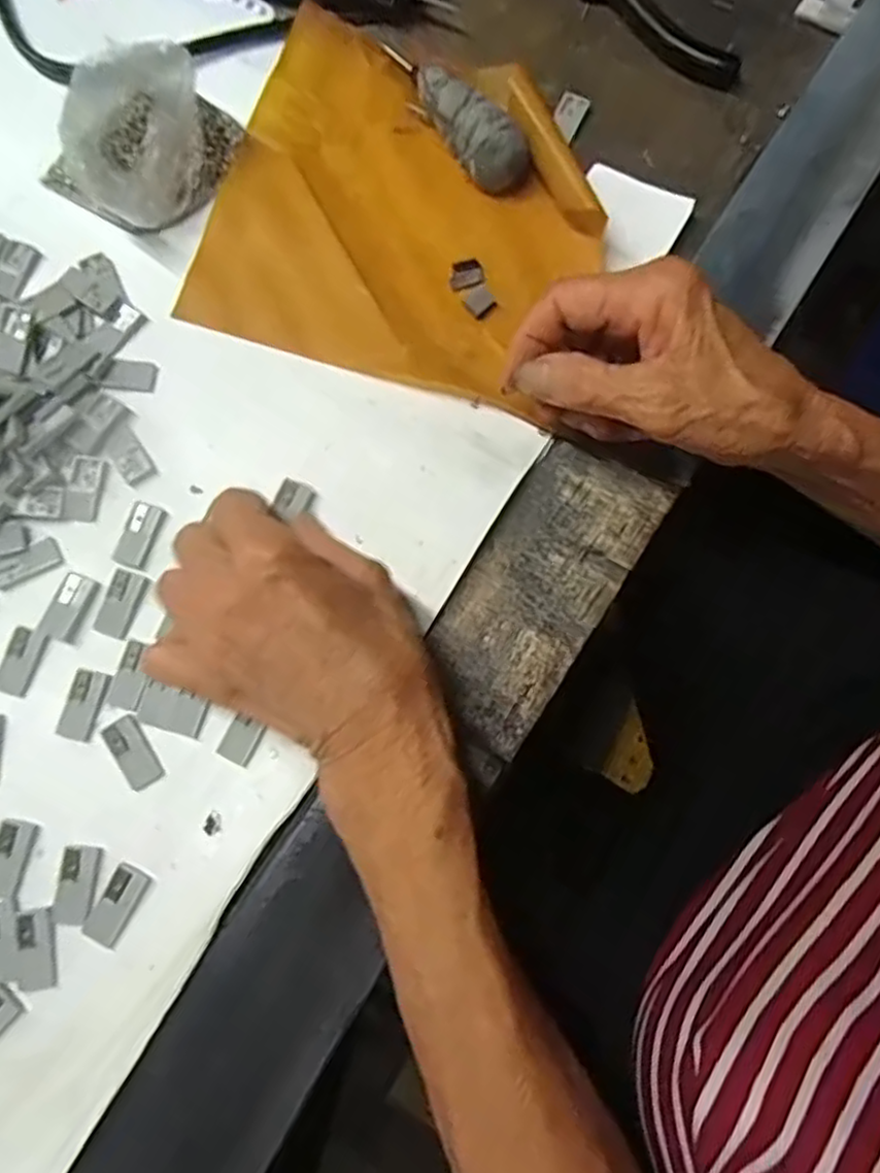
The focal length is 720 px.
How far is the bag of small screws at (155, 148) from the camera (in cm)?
33.7
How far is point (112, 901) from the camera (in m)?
0.27
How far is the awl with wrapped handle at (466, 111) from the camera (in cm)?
34.3
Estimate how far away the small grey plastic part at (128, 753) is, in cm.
28.8
